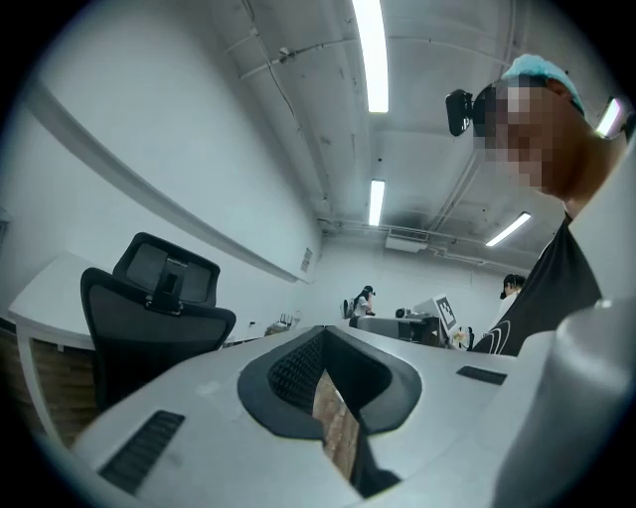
Input: So how far away from us is the surface at [442, 265] in this picture in m? Just the number.
Output: 3.20
Input: Range to the surface at [384, 276] in m? Just the number.
Output: 3.52
Input: Depth estimate for the surface at [186, 310], please. (in m) Just the number.
Output: 0.32
Input: Determine whether the surface at [337, 223] or the surface at [413, 186] is closer to the camera.
Output: surface at [413, 186]
Input: How much distance separates the camera from the surface at [437, 193] in m? Just the number.
Output: 2.24
Input: Does the surface at [271, 318] lie beyond 4 meters of the camera? (yes/no)
Output: No.
Input: Based on this photo, what's the distance between the surface at [271, 318] and the surface at [442, 265] in m? Just the number.
Output: 4.18
